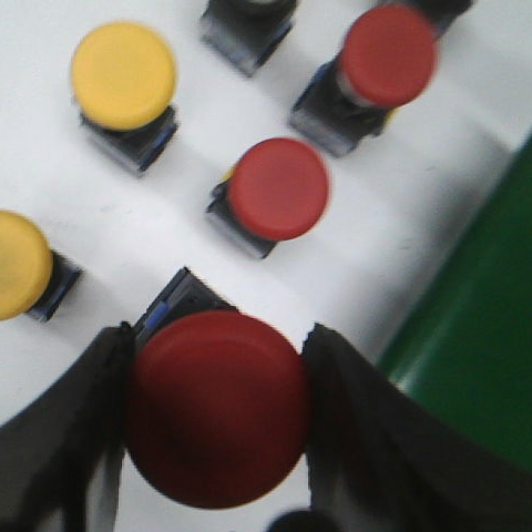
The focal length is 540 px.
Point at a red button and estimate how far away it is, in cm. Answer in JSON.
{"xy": [216, 421], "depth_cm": 10.3}
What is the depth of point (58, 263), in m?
0.236
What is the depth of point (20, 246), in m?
0.190
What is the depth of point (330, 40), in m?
0.291
